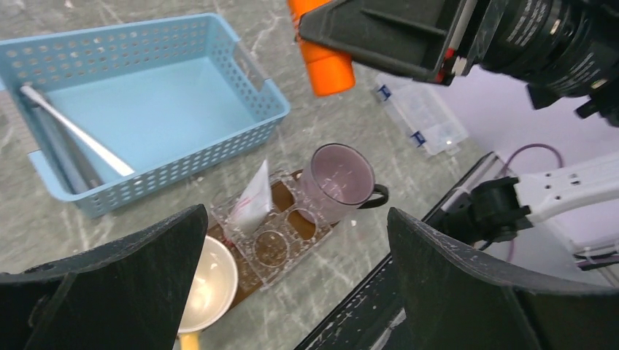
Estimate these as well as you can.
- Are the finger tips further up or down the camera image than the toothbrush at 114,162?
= down
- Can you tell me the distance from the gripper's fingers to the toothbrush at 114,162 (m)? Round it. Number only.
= 0.35
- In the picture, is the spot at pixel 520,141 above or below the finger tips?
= above
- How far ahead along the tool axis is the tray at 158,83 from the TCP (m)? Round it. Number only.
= 0.34
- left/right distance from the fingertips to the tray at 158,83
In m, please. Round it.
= left: 0.23
